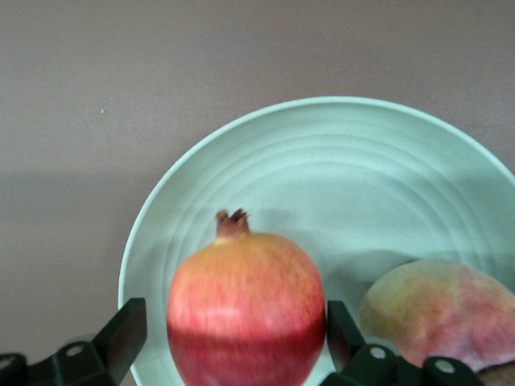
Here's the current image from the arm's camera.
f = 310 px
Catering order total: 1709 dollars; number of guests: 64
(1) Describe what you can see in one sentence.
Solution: A red pomegranate and a yellow-and-pink fruit sit on a pale green plate on a plain greyish-brown surface, with two black gripper fingers at the bottom.
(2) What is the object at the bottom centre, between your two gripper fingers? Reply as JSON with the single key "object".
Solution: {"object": "pomegranate"}
(3) Are the jaws nearer the peach near (438, 310) or the pomegranate near (245, 310)? Format: JSON
Solution: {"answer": "pomegranate"}
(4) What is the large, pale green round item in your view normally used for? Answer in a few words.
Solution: Serving or holding food
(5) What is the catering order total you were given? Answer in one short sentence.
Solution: The catering order total is 1709 dollars.
